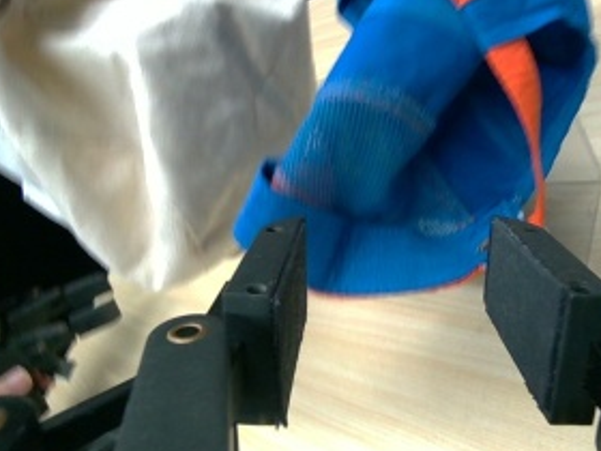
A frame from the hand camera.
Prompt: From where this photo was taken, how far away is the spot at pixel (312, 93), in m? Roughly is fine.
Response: I'd estimate 0.29 m.

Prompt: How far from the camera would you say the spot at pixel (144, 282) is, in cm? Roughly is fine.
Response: Around 26 cm.

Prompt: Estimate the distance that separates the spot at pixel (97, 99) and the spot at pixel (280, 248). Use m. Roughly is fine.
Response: 0.18 m or so.

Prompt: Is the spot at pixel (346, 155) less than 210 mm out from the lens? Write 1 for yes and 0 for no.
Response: 1

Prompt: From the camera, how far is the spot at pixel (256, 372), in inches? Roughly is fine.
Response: Looks like 3 in.

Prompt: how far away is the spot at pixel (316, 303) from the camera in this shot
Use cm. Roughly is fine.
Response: Roughly 35 cm from the viewpoint.

